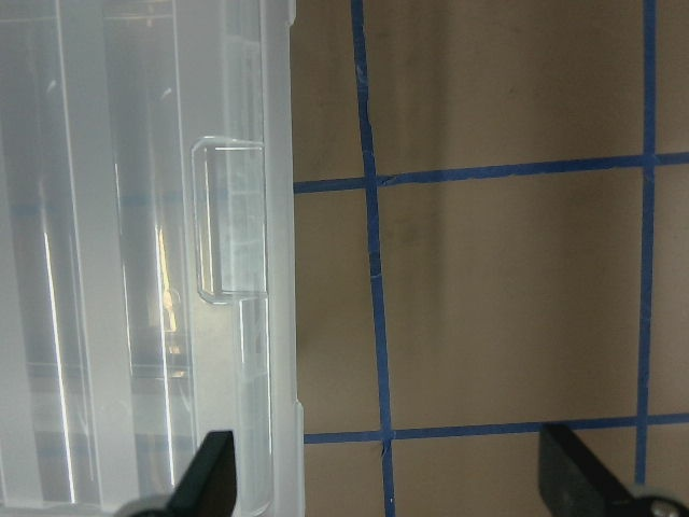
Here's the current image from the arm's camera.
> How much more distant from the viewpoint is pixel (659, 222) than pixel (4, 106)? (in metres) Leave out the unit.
0.123
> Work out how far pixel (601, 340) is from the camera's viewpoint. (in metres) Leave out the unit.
0.453
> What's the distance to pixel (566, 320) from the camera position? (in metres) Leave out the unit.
0.451
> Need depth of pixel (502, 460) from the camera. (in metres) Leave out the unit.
0.476
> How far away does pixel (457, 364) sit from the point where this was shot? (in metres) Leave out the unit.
0.462
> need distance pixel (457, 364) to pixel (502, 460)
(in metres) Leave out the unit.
0.106
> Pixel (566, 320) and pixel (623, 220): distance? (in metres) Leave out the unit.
0.100
